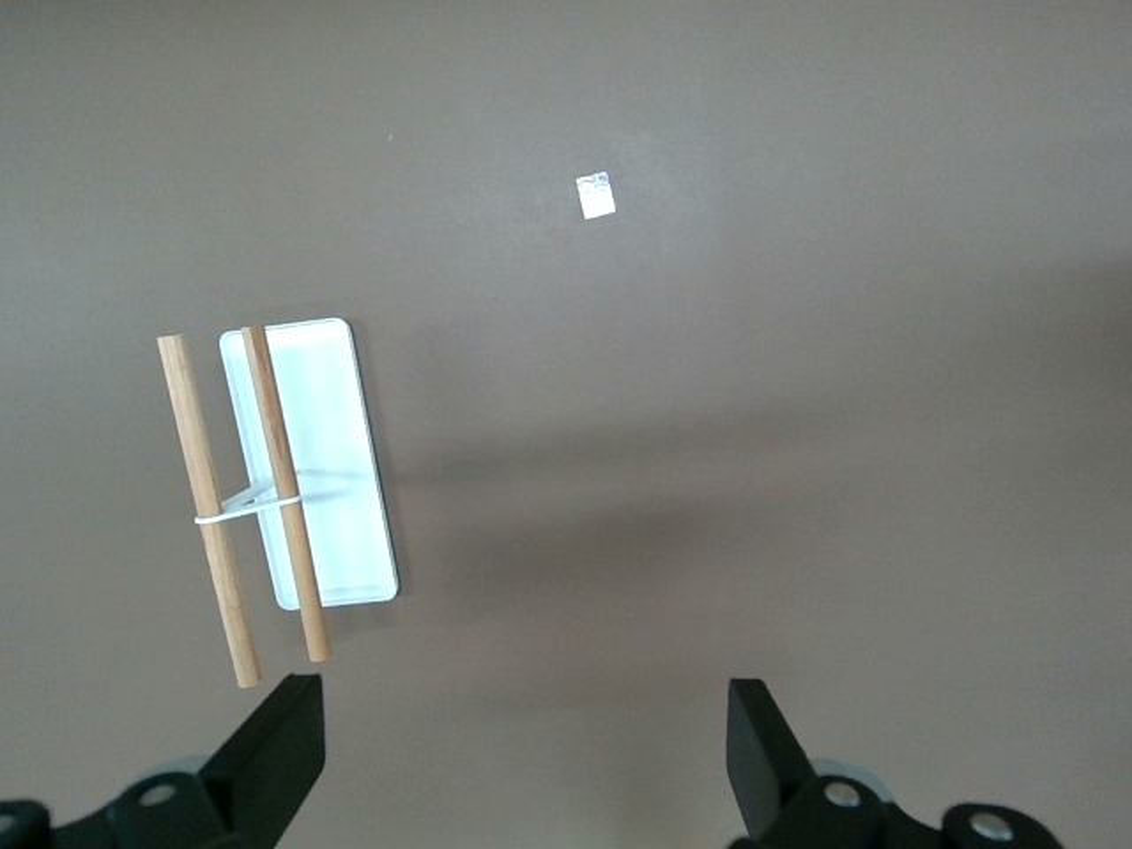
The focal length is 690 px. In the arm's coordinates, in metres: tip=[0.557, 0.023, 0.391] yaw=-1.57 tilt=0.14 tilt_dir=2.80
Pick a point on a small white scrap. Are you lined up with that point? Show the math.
Small white scrap: at (595, 193)
Where the gripper would land: (582, 399)
Error right in the image: about 0.011 m
Error up in the image: about 0.160 m
Image right, in the arm's axes = (cos(yaw), sin(yaw)) = (cos(-1.57), sin(-1.57)) = (0.001, -1.000)
Image up, in the arm's axes = (-sin(yaw), cos(yaw)) = (1.000, 0.001)
Move = error right * image right + error up * image up = 0.011 * (0.001, -1.000) + 0.160 * (1.000, 0.001) = (0.160, -0.011) m
Target = tip + move = (0.557, 0.023) + (0.160, -0.011) = (0.717, 0.012) m
Distance to move = sqrt(0.160^2 + (-0.011)^2) = 0.160 m
Lined up (within 0.02 m)? 0.160 >= 0.02, so no
